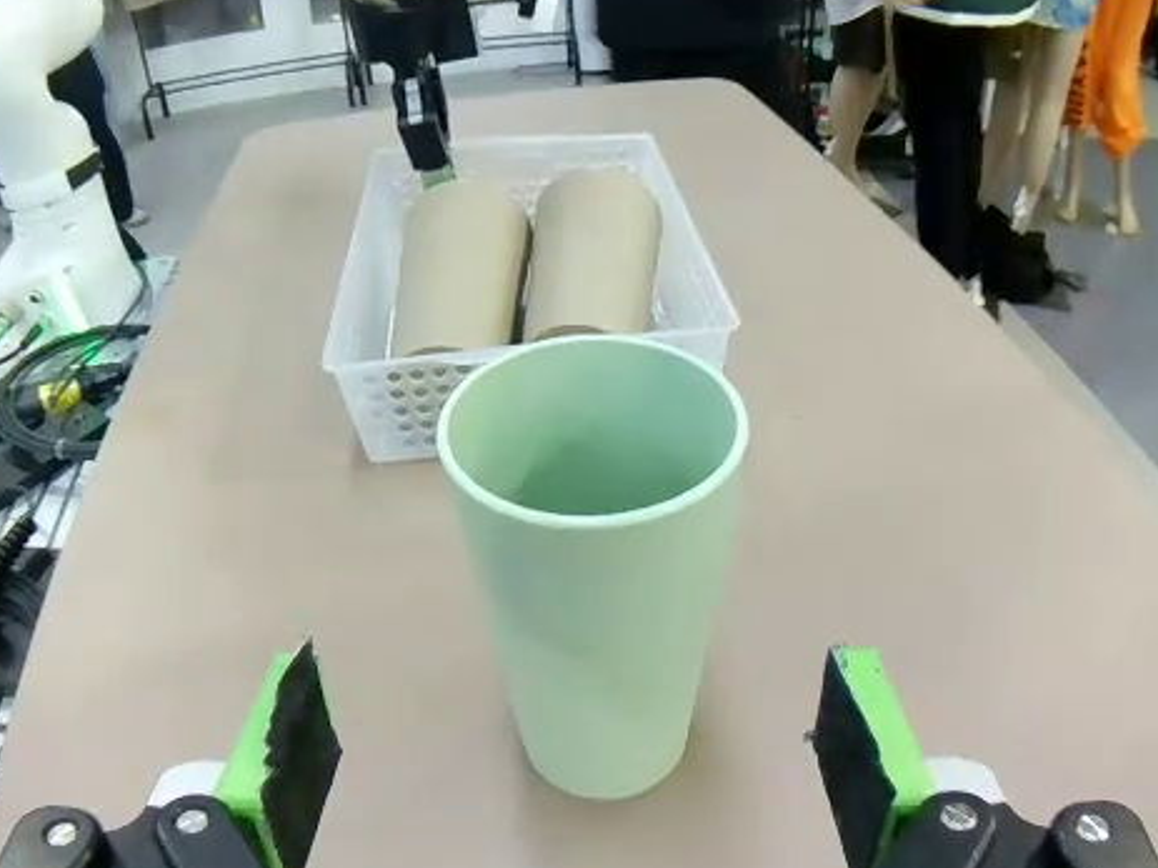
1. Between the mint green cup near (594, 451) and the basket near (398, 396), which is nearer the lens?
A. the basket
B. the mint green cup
B.
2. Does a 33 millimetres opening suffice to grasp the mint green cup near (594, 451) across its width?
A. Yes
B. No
B.
